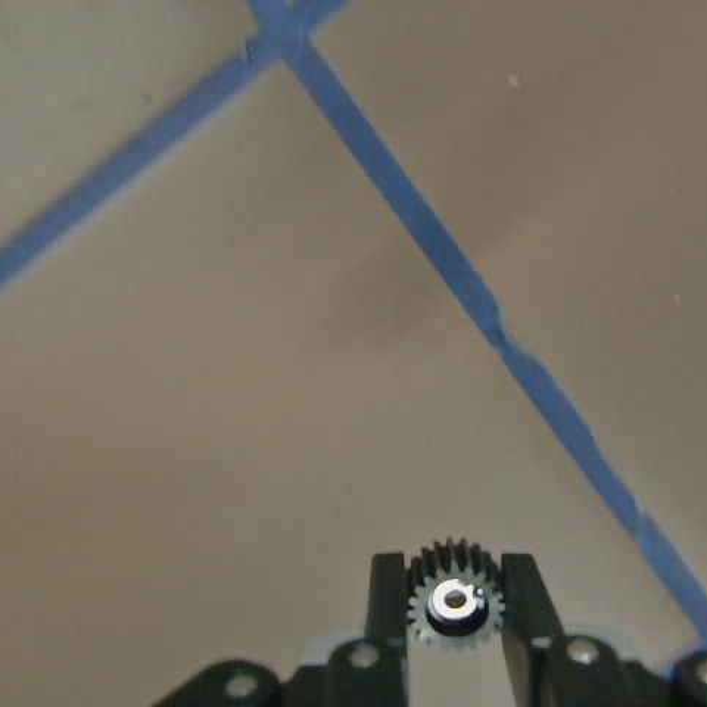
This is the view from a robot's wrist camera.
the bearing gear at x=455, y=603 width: 0.019 metres
